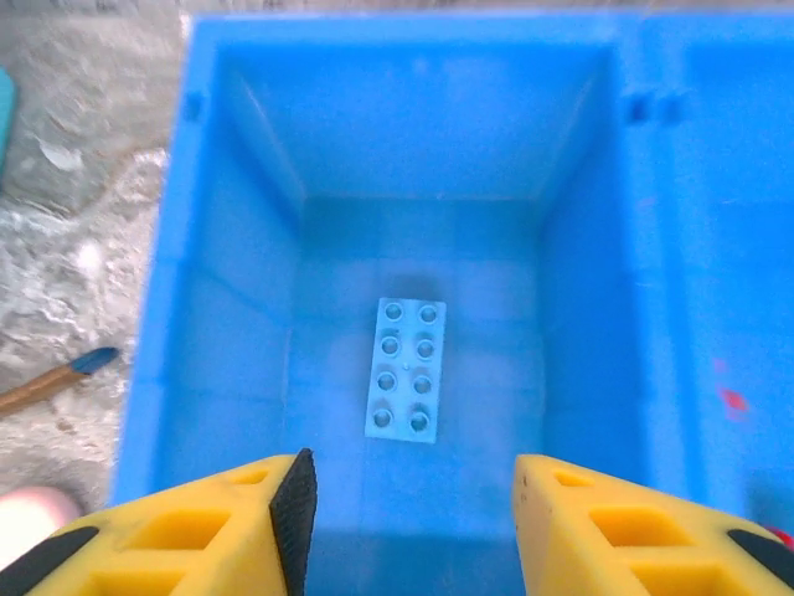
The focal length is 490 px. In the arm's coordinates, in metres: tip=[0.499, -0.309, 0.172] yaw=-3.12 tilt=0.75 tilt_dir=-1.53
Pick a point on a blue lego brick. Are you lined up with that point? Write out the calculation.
Blue lego brick: pixel (410, 328)
Spot straight below the gripper: (415, 462)
Error right in the image ≈ -0.002 m
Error up in the image ≈ 0.058 m
Image right, in the arm's axes = (cos(yaw), sin(yaw)) = (cos(-3.12), sin(-3.12)) = (-1.000, -0.022)
Image up, in the arm's axes = (-sin(yaw), cos(yaw)) = (0.022, -1.000)
Move = error right · image right + error up · image up = -0.002 · (-1.000, -0.022) + 0.058 · (0.022, -1.000) = (0.003, -0.058) m
New position = tip + move = (0.499, -0.309) + (0.003, -0.058) = (0.502, -0.367) m
Distance to move = √(0.003² + (-0.058)²) = 0.058 m
Lined up (within 0.02 m)? 0.058 ≥ 0.02, so no
